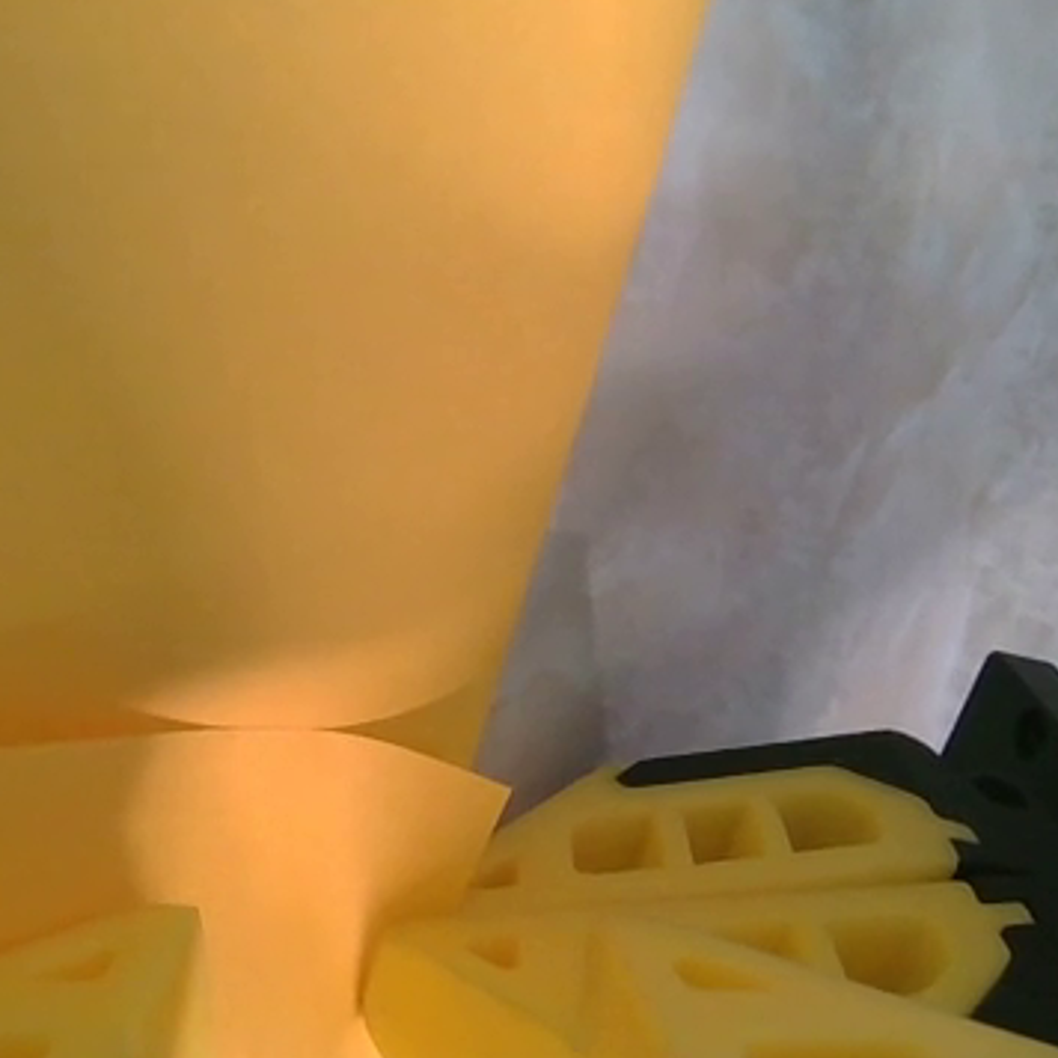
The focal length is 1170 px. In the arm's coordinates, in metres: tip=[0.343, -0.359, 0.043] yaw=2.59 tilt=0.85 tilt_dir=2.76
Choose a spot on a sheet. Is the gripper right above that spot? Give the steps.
Sheet: pixel (111, 263)
Going straight down, the gripper lands at: (209, 851)
Error right in the image ≈ -0.004 m
Error up in the image ≈ 0.054 m
Image right, in the arm's axes = (cos(yaw), sin(yaw)) = (cos(2.59), sin(2.59)) = (-0.852, 0.524)
Image up, in the arm's axes = (-sin(yaw), cos(yaw)) = (-0.524, -0.852)
Move = error right · image right + error up · image up = -0.004 · (-0.852, 0.524) + 0.054 · (-0.524, -0.852) = (-0.025, -0.048) m
New position = tip + move = (0.343, -0.359) + (-0.025, -0.048) = (0.318, -0.407) m
Length of the move = √((-0.025)² + (-0.048)²) = 0.054 m
Lined up (within 0.02 m)? 0.054 ≥ 0.02, so no
